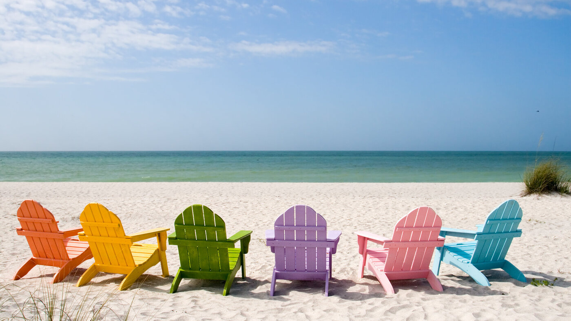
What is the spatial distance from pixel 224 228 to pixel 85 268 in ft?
7.63

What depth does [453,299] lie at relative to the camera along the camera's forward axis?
329cm

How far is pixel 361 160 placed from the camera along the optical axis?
50188mm

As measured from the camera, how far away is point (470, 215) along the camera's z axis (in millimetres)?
8172

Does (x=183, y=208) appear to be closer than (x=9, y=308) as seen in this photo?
No

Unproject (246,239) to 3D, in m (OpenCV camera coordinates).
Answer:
(-0.45, 0.91, 3.95)

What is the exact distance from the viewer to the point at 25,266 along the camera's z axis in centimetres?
393

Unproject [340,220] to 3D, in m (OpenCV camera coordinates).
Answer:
(1.20, 1.31, 7.45)

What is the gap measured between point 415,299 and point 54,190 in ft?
45.7

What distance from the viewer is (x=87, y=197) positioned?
11281mm

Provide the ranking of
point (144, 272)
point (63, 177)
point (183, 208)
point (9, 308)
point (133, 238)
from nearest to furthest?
point (9, 308), point (133, 238), point (144, 272), point (183, 208), point (63, 177)

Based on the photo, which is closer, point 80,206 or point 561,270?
point 561,270

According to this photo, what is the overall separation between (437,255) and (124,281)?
355 centimetres

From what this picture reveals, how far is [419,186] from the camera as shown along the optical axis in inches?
579

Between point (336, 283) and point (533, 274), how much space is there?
243cm

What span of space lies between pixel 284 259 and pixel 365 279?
1103mm

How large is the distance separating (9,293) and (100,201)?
7.63 metres

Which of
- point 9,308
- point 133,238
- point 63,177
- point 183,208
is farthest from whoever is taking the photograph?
point 63,177

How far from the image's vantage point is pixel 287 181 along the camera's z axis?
1959 centimetres

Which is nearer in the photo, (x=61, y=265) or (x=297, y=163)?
(x=61, y=265)

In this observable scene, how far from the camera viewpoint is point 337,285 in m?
3.78

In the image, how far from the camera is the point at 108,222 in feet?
11.3

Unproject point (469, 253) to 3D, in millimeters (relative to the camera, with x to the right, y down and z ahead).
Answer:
(2161, 1094, 3986)
